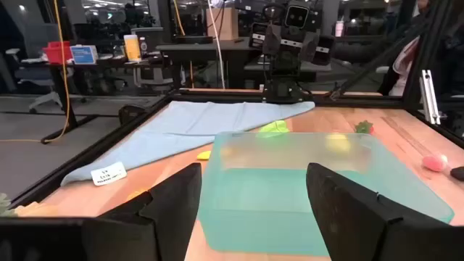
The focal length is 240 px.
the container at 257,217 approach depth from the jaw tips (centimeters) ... 8.9
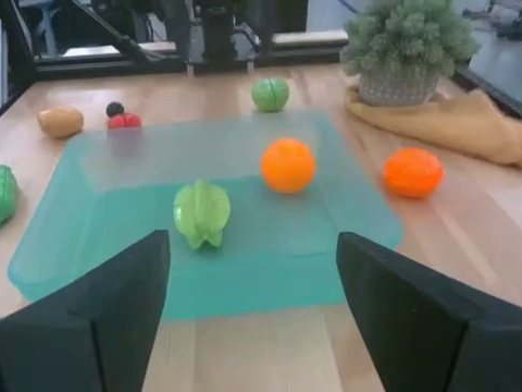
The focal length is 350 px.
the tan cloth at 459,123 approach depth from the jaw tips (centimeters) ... 30.9
